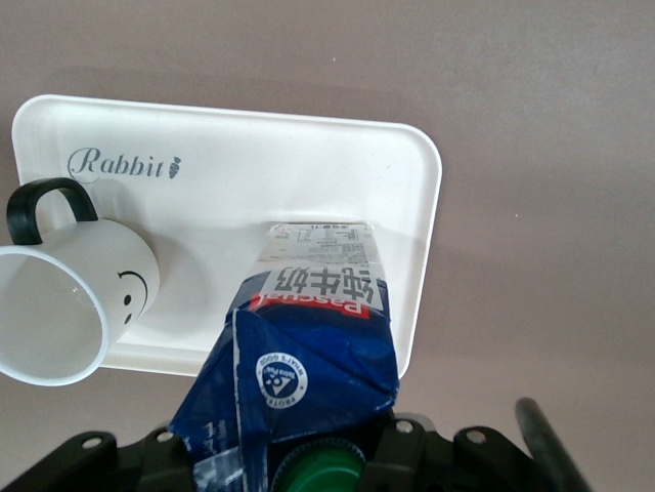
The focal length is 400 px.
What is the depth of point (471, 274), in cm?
31.4
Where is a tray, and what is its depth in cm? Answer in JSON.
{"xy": [201, 179], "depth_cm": 29.1}
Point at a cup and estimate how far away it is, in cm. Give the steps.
Position in the image: (62, 287)
Endpoints: (79, 185), (79, 379)
Apparent size = 379 - 185 = 194 px
Real size: about 13.0 cm
Depth = focal length * real size / apparent size = 400 * 13.0 / 194 = 26.8 cm
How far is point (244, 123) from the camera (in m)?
0.278
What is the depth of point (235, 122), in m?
0.278
